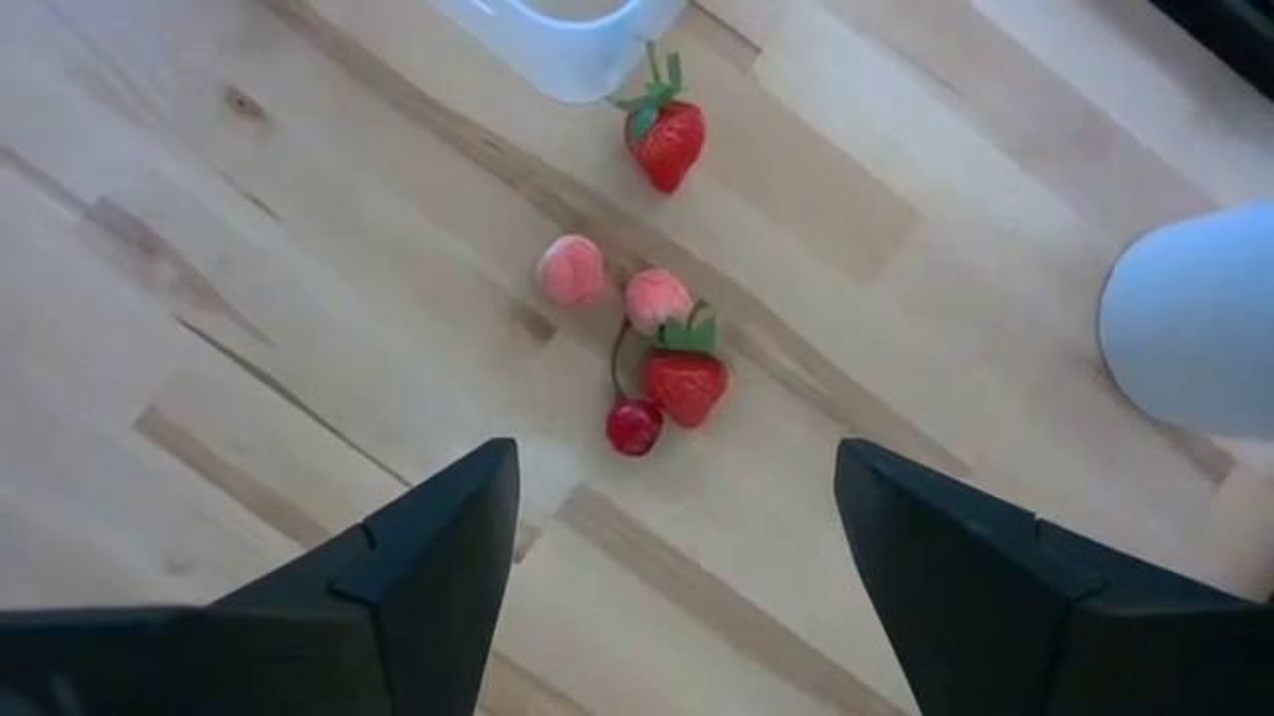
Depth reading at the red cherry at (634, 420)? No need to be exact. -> About 248 mm.
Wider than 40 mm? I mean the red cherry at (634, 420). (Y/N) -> N
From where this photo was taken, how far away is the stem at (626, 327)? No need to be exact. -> Somewhere near 266 mm.
